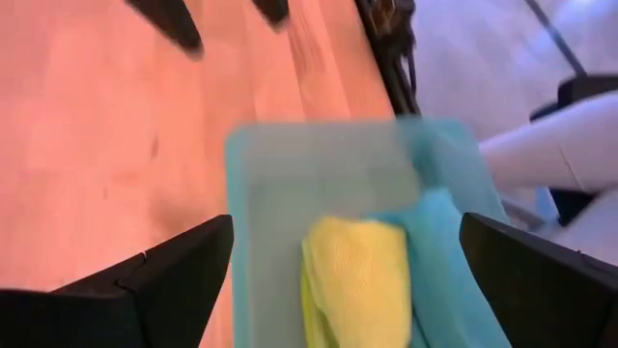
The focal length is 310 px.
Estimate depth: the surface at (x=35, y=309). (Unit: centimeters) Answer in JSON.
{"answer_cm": 4}
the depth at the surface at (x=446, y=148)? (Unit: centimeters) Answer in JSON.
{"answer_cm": 26}
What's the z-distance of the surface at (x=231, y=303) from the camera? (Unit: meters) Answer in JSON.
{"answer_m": 0.23}
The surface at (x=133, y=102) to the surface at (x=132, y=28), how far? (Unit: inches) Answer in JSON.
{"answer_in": 4}
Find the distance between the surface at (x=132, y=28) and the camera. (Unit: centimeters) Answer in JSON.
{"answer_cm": 33}
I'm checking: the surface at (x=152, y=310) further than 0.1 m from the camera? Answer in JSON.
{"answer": false}
